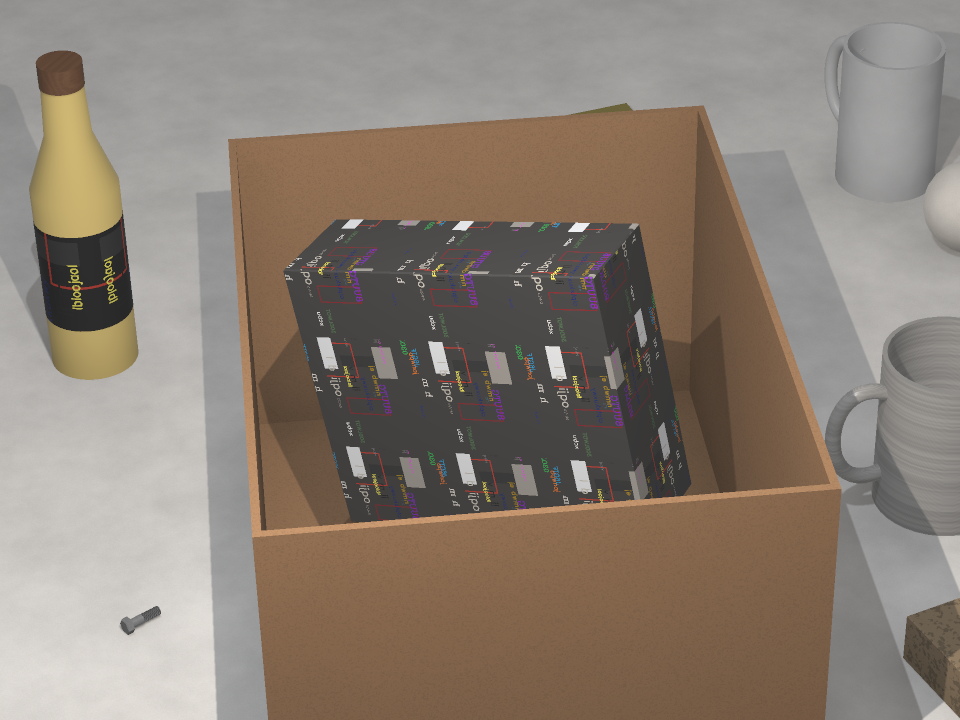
Judging from the image, how far is the box seen at (487, 365) from the bottle seen at (80, 232)? In metres, please.
0.44m

Hey, which is nearer the camera, the mug seen at (886, 109) or the box seen at (487, 365)?
the box

What's the range from the camera to the bolt seen at (138, 620)? In metres, please.
1.62m

I'd like to know the distance between the mug seen at (886, 109) and the bolt seen at (138, 620). In metres, please.
0.70m

From where this photo was taken, how far away is the bottle seen at (80, 232)? In metres, please.
1.77m

How far from the spot at (753, 368) is the spot at (678, 617)? In metres, please.
0.21m

From where the camera stands, is the spot at (753, 368) or the spot at (761, 180) closer?
the spot at (753, 368)

